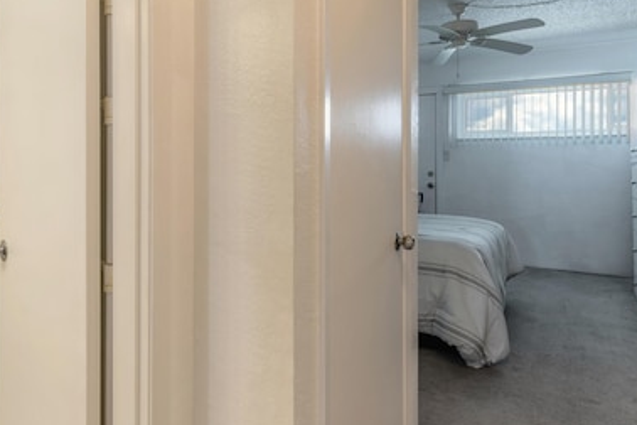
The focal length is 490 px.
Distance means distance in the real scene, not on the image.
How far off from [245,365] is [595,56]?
218 inches

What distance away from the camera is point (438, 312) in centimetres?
310

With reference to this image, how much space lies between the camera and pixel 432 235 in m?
3.42

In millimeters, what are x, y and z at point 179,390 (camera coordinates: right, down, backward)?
(-332, 415, -1187)

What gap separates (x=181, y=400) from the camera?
47.0 inches

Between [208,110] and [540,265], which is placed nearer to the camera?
[208,110]

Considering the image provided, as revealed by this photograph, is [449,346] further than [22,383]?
Yes

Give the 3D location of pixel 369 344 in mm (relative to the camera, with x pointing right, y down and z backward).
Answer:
(146, 385, -1528)

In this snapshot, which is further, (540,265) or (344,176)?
(540,265)

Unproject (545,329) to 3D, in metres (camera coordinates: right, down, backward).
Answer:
(1.59, 0.81, -3.77)

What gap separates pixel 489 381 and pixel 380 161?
1.83 m

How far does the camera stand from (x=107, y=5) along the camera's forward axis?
117 cm

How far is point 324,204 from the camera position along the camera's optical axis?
116cm

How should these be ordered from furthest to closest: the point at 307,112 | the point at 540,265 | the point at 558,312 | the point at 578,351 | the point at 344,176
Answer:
1. the point at 540,265
2. the point at 558,312
3. the point at 578,351
4. the point at 344,176
5. the point at 307,112

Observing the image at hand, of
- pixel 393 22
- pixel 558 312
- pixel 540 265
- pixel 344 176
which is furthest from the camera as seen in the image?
pixel 540 265

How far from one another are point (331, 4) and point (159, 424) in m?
1.06

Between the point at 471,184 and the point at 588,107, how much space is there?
1467 millimetres

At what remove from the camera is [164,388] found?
1.14 meters

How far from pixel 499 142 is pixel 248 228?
5.35m

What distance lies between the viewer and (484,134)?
5978 millimetres

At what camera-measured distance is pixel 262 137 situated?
1.09 metres

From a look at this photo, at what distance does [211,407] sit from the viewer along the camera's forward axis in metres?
1.22

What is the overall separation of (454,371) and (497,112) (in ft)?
12.5
